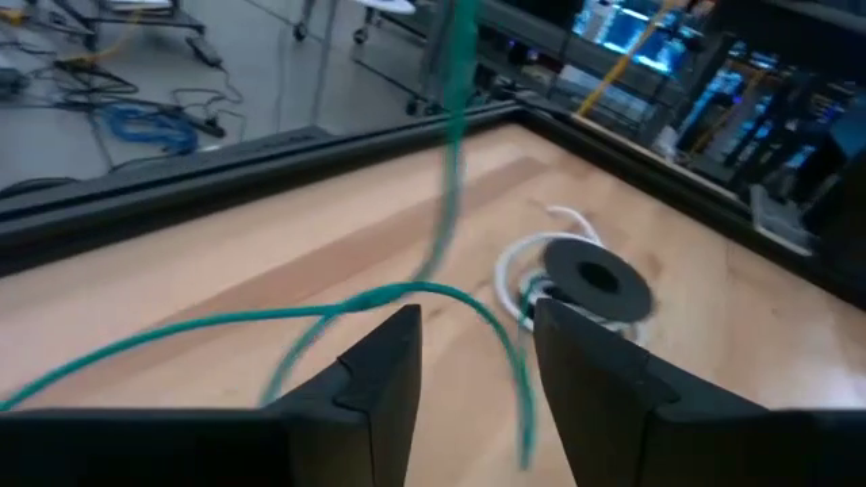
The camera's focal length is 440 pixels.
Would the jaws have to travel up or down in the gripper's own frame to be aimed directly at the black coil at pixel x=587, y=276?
down
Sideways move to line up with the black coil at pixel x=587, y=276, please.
7.7 cm right
